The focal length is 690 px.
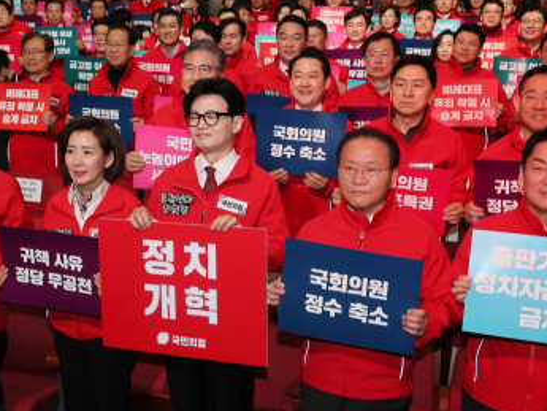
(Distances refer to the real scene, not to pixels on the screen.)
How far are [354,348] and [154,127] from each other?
2.15 meters

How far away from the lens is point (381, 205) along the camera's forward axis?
8.55 feet

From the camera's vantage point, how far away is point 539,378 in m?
2.45

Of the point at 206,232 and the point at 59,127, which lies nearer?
the point at 206,232

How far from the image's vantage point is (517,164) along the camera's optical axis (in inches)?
135

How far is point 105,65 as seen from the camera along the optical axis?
5751mm

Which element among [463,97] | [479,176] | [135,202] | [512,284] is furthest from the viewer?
[463,97]

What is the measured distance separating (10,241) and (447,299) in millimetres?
1749

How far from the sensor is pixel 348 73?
21.9 feet

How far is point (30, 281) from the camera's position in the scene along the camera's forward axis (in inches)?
110

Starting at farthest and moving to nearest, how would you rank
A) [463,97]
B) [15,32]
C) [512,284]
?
[15,32] > [463,97] > [512,284]

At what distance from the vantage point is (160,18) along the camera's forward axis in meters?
6.58

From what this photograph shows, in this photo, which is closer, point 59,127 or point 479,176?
point 479,176

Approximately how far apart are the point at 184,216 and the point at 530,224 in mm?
1318

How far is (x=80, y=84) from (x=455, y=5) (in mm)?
5886

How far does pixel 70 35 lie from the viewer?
843 cm

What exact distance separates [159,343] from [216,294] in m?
0.32

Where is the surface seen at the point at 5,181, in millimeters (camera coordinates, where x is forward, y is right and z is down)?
(3035, -1212, -108)

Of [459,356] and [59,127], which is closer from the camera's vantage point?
[459,356]

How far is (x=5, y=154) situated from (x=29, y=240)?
3.11 m

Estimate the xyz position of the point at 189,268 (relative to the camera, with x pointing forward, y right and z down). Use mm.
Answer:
(2578, -319, 240)

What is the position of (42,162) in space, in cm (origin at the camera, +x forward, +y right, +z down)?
(545, -187, -35)

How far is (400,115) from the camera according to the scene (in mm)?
3991
